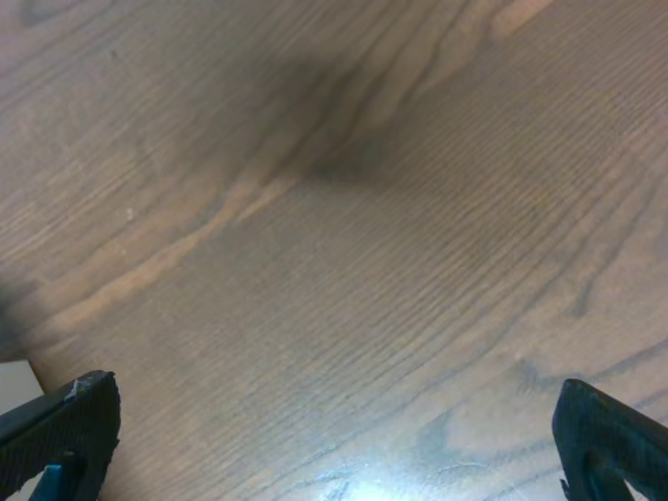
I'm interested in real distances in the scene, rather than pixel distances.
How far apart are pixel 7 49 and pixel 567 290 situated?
1.534 feet

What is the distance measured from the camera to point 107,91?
0.35 meters

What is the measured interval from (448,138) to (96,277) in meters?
0.27

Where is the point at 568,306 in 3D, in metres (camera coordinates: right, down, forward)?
(0.148, 0.035, 0.284)

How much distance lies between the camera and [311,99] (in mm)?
327

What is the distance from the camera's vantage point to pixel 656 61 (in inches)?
11.76

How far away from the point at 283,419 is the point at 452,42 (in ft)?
0.94

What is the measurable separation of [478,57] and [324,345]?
22.6cm

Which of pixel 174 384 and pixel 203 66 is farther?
pixel 203 66

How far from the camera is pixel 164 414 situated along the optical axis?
1.008 feet

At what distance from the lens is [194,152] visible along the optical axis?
1.091 feet

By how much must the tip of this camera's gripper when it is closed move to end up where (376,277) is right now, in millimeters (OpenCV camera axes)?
(29, -16, 207)

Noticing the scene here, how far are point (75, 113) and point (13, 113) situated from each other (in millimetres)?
56

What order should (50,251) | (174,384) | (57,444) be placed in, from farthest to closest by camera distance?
(50,251), (174,384), (57,444)

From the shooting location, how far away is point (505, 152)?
30.3 centimetres

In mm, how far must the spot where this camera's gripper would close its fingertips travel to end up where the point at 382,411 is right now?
209

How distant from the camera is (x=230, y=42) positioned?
1.125ft

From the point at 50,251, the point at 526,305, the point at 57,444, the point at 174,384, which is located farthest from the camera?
the point at 50,251

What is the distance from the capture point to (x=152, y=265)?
0.32 m

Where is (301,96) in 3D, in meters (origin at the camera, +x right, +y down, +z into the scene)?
(-0.024, -0.112, 0.328)

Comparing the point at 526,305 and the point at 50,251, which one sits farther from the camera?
the point at 50,251

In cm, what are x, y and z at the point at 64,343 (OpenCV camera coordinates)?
(-19.5, 6.7, 32.4)

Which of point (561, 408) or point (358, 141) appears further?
point (358, 141)

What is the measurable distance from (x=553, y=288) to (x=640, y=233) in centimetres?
6.5

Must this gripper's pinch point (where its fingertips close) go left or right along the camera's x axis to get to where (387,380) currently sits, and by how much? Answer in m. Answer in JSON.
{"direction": "right", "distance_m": 0.035}

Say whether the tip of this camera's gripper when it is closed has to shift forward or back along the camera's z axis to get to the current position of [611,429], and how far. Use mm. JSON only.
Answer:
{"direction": "back", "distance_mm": 20}

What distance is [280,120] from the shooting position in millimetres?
328
